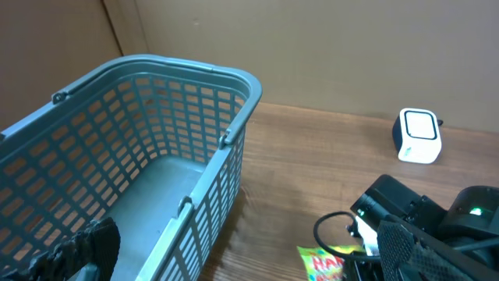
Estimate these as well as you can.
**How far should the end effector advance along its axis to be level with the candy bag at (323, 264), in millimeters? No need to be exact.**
roughly 243 millimeters

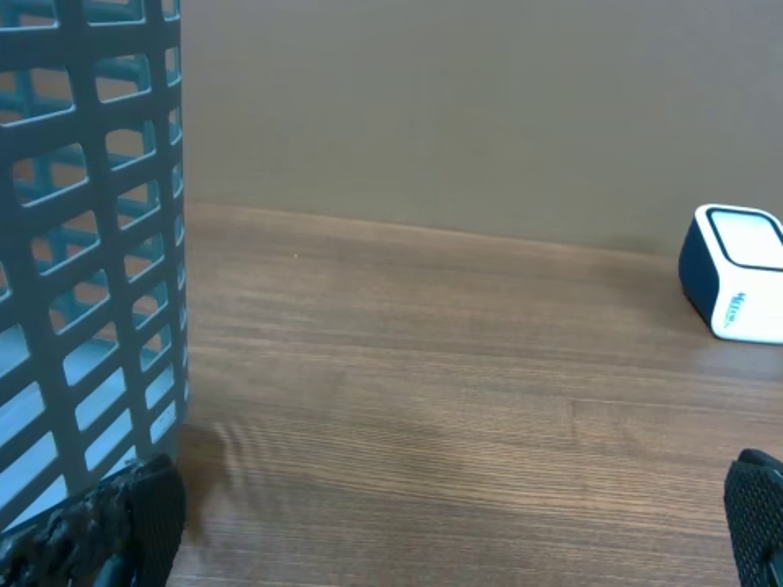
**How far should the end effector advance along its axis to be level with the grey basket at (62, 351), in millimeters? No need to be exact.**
roughly 79 millimeters

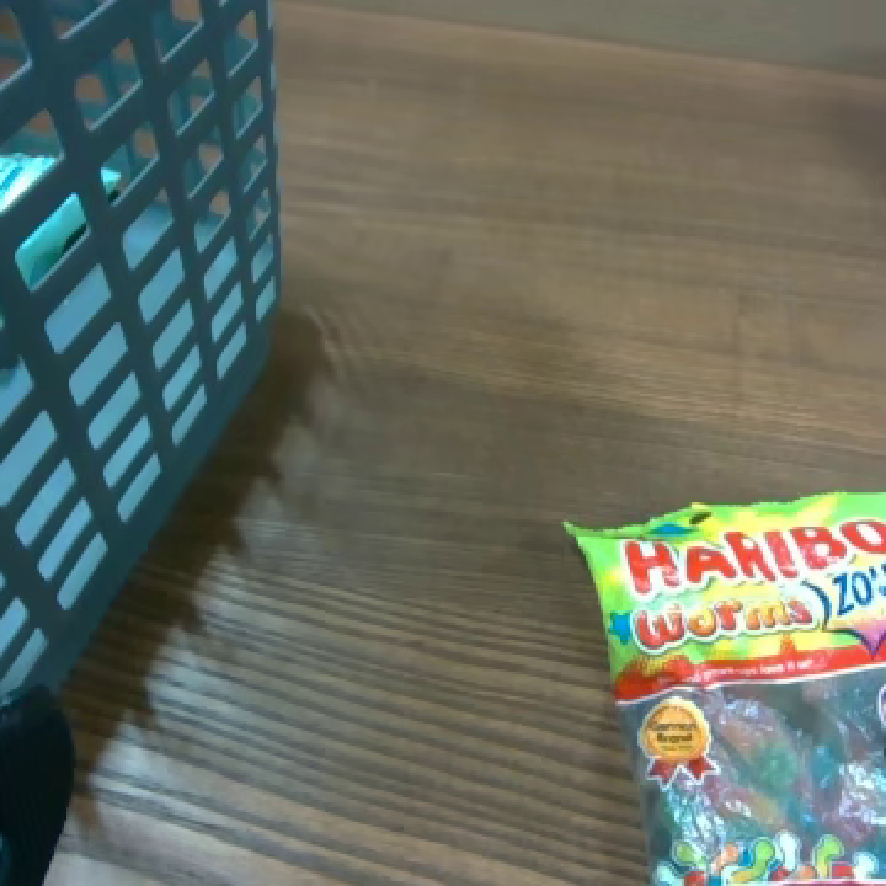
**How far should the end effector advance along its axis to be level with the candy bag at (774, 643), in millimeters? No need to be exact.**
roughly 152 millimeters

